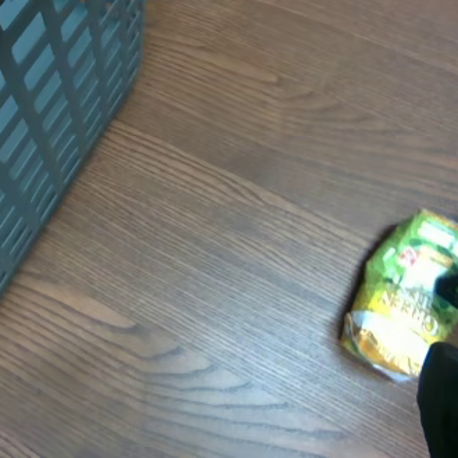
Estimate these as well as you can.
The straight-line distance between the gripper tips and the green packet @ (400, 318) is 30.2 cm.
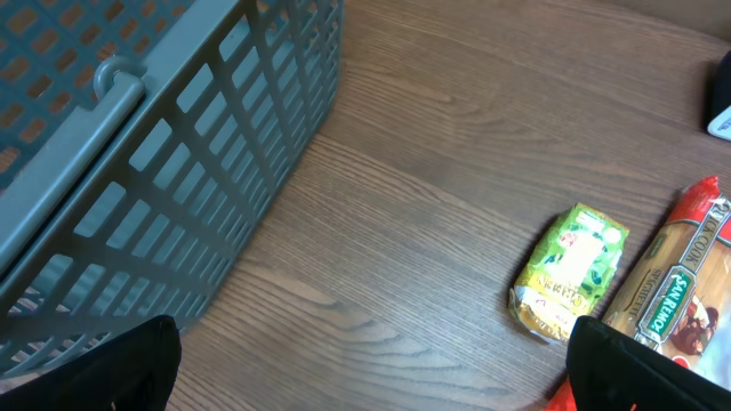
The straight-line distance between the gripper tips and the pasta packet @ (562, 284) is 31.5 cm.
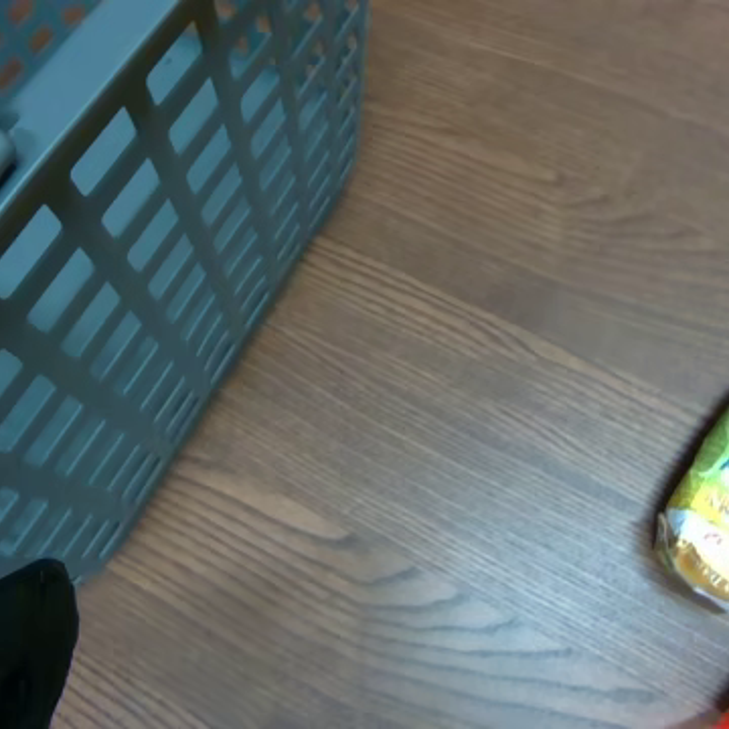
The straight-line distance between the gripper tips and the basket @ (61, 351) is 15.9 cm.
